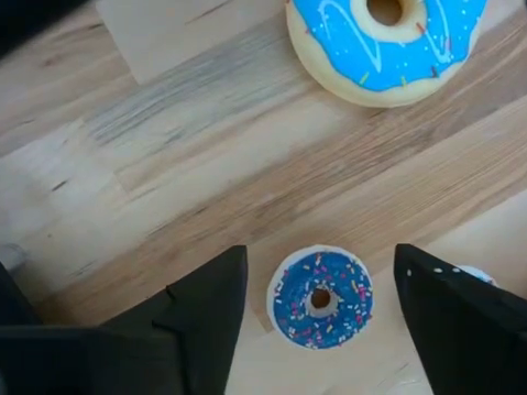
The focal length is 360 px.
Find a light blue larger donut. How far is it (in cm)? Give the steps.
Pixel: (387, 43)
Edge pixels: (296, 53), (470, 53)
Apparent size = 470 − 296 = 174 px
True size ≈ 7.3 cm
Distance from the camera = focal length × true size / apparent size = 360 × 7.3 / 174 = 15.1 cm
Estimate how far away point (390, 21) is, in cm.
15.6
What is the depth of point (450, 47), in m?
0.145
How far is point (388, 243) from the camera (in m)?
0.182
